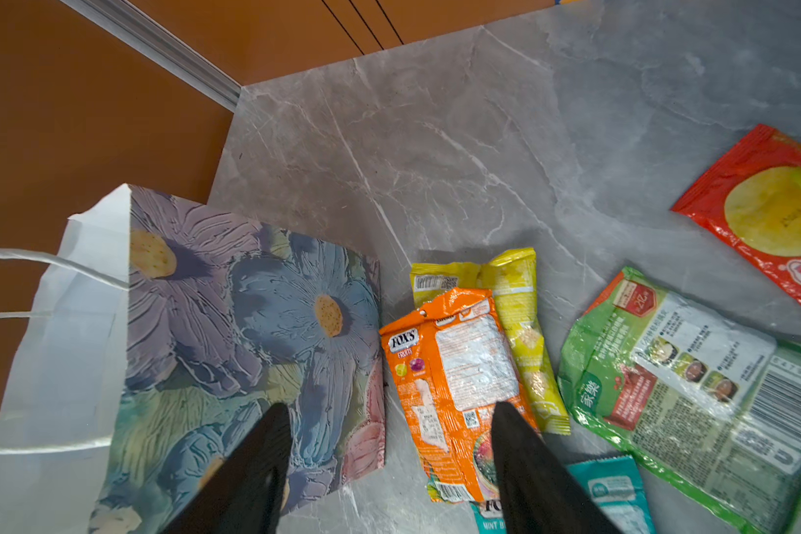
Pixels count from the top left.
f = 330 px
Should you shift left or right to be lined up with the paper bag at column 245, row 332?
left
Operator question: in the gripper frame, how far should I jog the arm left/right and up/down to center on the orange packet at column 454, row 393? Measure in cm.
5.3 cm to the right / 15.3 cm down
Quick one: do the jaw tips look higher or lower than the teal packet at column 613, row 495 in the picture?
higher
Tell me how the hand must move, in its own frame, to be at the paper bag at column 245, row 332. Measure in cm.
9.6 cm to the left / 6.3 cm down / 10.3 cm forward
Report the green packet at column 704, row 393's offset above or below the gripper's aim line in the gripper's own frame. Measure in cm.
11.2 cm down
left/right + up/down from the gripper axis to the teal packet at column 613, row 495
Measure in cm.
15.9 cm to the right / 17.5 cm down
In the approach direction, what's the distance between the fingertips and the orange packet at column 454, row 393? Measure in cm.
approx. 13.3 cm
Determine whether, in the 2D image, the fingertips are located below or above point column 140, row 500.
above
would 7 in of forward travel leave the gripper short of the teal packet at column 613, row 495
nope
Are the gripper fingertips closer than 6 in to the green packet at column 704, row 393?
nope
